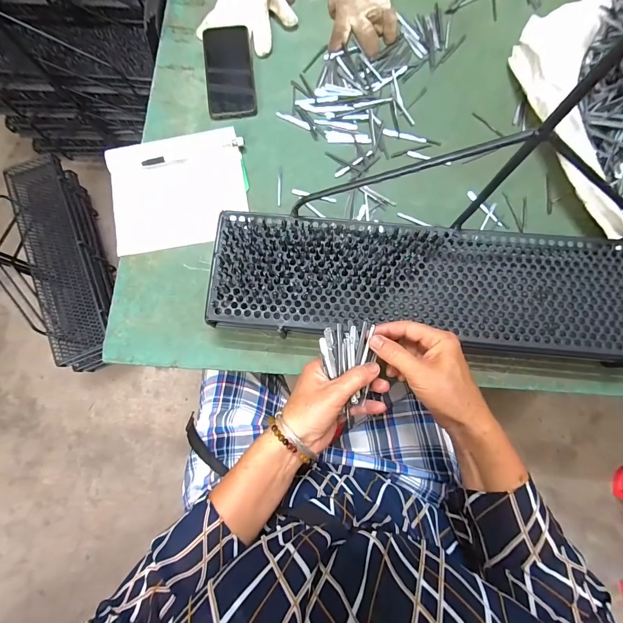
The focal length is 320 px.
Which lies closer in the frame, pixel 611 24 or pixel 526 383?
pixel 526 383

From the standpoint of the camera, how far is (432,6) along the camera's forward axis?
55.7 cm

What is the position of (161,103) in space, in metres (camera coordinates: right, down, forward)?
(-0.245, -0.338, 0.527)

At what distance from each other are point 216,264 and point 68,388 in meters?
0.961

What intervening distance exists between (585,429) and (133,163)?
137.3 centimetres

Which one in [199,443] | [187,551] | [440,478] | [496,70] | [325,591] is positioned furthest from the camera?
[496,70]

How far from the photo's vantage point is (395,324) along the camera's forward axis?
0.341m

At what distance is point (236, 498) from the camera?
0.295 meters

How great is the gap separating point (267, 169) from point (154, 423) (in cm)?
88.1

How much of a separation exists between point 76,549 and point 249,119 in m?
1.290

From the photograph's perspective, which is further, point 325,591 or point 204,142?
point 204,142

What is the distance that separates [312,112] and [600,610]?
0.664 m

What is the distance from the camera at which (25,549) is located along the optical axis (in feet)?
3.223

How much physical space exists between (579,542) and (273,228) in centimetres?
129.0

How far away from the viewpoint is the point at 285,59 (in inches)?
21.39

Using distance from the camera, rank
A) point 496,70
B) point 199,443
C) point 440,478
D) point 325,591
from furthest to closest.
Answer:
point 496,70 > point 199,443 > point 440,478 > point 325,591

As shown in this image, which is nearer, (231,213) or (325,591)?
(325,591)

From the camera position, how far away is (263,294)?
0.392m

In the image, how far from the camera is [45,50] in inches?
33.87

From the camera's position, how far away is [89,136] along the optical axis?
1.076 metres

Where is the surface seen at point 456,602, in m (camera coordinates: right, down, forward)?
(0.102, 0.206, 0.229)

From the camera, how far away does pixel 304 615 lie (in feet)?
0.687

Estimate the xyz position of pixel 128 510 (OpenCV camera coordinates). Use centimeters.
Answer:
(-56.4, 61.1, 99.6)
